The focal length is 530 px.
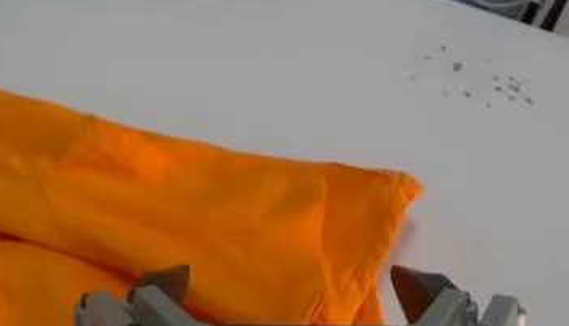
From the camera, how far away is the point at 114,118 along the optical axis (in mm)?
353

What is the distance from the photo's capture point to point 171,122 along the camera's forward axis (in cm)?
36.2

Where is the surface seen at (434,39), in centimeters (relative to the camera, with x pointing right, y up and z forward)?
(15.0, 12.4, 53.6)

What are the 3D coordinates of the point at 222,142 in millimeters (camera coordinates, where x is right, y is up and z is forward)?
(-42, 14, 360)

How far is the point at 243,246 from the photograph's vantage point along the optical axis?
0.969 ft

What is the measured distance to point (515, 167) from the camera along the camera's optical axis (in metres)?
0.413

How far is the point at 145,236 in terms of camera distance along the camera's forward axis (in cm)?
28.4

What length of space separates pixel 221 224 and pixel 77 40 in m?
0.205

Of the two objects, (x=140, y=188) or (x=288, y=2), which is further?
(x=288, y=2)

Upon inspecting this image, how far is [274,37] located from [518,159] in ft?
0.740

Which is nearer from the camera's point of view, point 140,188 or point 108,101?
point 140,188

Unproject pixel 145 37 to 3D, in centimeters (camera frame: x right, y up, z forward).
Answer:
(-11.4, 10.2, 42.8)

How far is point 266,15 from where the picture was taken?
496mm

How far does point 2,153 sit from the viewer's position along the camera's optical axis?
301mm

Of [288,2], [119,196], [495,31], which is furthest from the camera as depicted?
[495,31]

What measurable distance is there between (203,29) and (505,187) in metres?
0.273

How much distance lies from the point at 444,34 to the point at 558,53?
0.434ft

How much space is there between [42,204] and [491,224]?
0.921 feet

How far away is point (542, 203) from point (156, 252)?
0.277m

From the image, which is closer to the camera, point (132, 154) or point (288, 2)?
point (132, 154)

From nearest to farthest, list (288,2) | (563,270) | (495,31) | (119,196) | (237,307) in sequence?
1. (237,307)
2. (119,196)
3. (563,270)
4. (288,2)
5. (495,31)

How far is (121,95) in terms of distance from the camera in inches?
14.61

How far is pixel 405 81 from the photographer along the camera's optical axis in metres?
0.467
